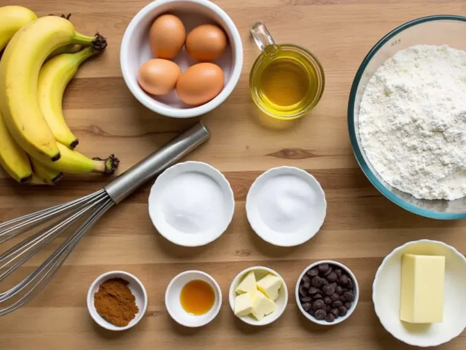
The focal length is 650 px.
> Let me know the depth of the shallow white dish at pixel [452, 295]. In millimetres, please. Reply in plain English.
Roughly 771 mm.
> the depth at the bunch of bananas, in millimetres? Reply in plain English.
Close to 698 mm.
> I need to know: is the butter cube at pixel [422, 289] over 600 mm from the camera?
yes
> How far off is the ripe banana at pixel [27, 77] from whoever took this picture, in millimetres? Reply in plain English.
I'd estimate 707 mm.
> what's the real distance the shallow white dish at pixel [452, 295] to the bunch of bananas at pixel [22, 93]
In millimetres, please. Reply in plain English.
About 546 mm apart.
